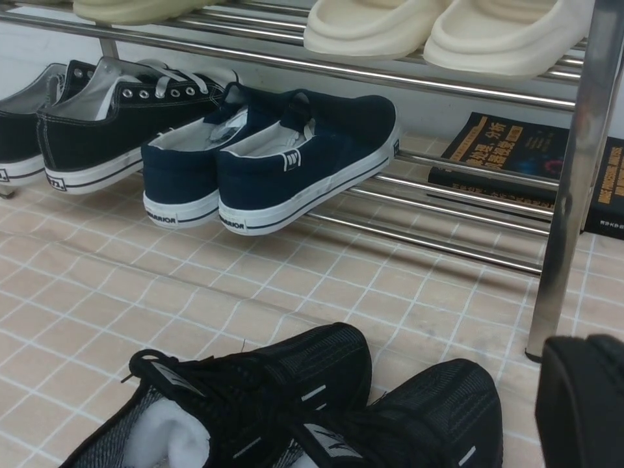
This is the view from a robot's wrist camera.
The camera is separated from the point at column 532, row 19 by 45 centimeters.
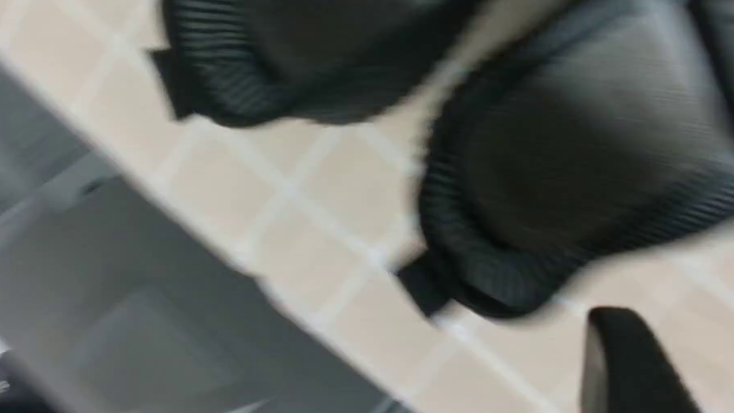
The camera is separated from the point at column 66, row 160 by 59 centimeters.
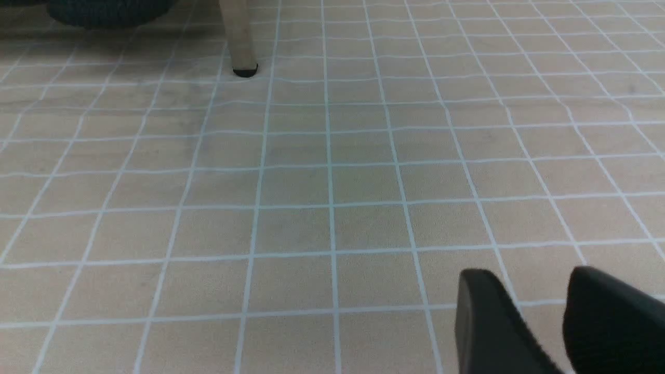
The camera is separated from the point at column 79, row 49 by 47 centimeters.
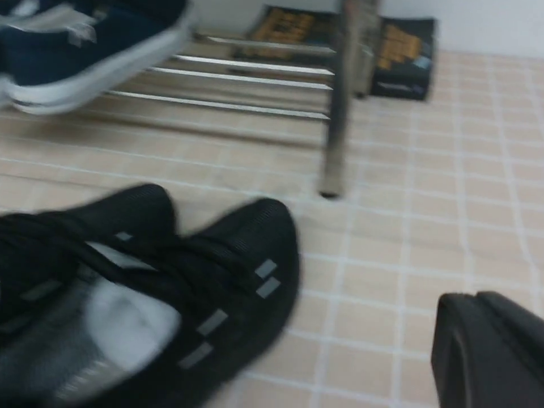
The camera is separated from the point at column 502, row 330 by 10 centimeters.
